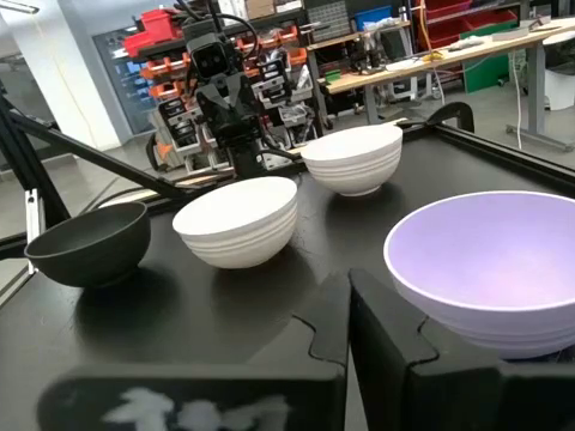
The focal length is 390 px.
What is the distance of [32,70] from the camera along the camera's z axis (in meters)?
4.72

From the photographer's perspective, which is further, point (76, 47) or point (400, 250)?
point (76, 47)

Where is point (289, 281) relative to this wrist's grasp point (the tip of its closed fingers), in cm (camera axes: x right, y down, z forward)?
(-1.4, 4.7, 27.9)

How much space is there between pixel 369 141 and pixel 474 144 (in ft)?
0.54

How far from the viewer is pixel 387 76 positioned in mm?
2104

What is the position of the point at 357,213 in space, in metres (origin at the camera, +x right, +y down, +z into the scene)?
(0.090, -0.002, 0.492)

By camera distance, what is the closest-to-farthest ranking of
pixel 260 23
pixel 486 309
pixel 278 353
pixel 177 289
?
pixel 278 353, pixel 486 309, pixel 177 289, pixel 260 23

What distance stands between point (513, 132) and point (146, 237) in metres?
2.88

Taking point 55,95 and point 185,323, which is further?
point 55,95

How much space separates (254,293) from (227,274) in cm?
5.9

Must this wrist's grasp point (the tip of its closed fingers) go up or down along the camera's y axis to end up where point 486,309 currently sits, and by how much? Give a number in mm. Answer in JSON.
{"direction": "down", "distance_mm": 27}

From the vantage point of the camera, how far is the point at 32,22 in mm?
4540

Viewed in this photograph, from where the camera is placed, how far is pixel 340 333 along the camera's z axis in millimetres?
67

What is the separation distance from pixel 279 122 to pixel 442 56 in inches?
39.16

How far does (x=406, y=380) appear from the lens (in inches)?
2.22

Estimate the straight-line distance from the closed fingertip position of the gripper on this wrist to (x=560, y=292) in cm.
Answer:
23.6

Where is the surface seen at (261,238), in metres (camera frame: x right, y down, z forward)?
(-0.026, 0.025, 0.408)

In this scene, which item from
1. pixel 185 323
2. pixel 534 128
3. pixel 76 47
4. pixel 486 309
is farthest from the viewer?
pixel 76 47

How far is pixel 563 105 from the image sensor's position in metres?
2.84

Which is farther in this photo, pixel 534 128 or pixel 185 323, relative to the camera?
pixel 534 128

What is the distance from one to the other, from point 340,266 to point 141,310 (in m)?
0.21

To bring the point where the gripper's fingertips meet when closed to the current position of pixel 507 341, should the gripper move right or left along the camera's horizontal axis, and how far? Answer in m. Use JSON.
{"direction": "right", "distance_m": 0.096}

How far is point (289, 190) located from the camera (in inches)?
18.12

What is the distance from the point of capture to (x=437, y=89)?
331.3cm

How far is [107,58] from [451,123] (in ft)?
17.02

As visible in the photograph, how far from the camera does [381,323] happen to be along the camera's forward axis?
6.9 centimetres

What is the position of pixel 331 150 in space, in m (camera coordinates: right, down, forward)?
(0.069, -0.102, 0.604)
